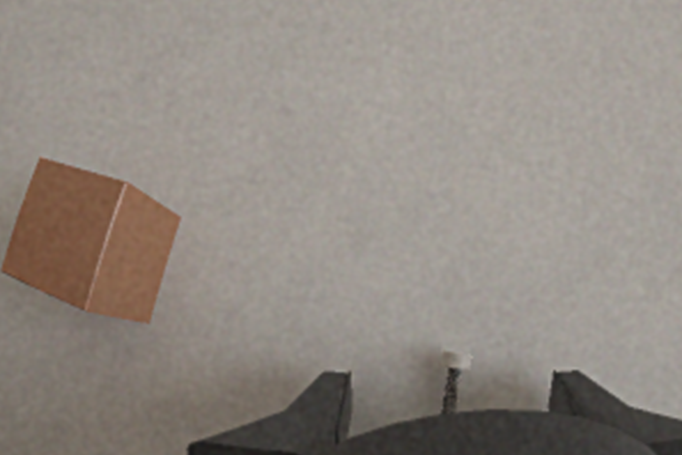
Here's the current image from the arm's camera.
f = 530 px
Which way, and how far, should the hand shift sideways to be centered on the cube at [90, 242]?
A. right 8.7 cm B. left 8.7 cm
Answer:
B. left 8.7 cm
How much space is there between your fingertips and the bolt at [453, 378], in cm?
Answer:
0.4 cm
